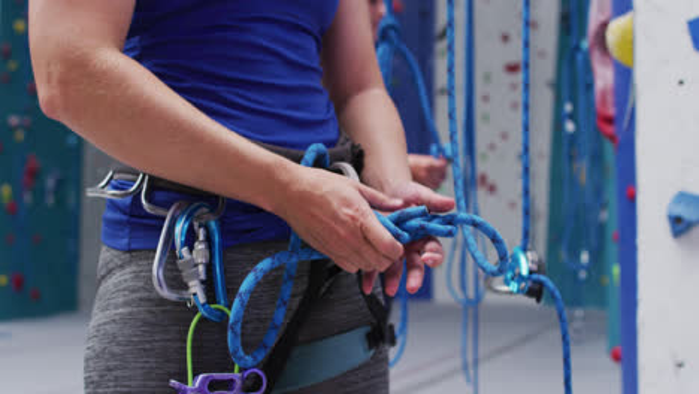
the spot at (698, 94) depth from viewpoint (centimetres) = 90.3
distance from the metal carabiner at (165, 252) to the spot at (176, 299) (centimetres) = 4.8
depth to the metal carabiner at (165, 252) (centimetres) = 101.9
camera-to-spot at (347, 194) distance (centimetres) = 93.1
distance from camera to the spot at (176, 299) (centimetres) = 101.8
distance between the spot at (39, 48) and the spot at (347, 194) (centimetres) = 31.7
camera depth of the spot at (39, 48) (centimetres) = 93.7
